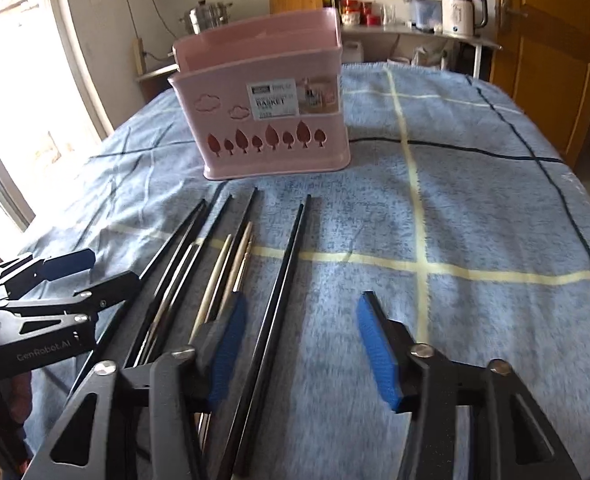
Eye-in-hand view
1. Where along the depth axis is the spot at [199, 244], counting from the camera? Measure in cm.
About 20 centimeters from the camera.
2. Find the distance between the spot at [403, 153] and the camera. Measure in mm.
Looks like 240 millimeters.
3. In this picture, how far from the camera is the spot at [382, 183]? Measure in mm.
214 millimeters.
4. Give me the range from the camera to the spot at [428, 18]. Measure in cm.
Estimated at 87 centimeters.
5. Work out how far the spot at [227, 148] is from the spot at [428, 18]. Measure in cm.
Somewhere around 134 centimeters.
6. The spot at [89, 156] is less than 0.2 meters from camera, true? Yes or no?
No
